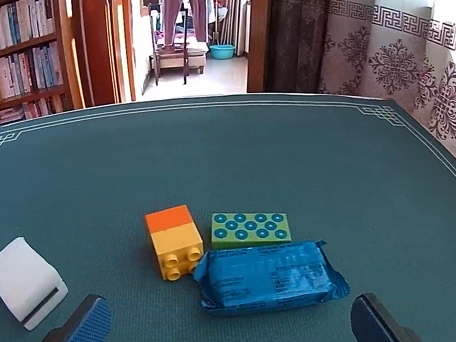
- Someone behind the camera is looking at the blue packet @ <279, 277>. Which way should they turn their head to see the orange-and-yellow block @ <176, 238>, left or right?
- Left.
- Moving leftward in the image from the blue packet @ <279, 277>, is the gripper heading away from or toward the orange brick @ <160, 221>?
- Toward.
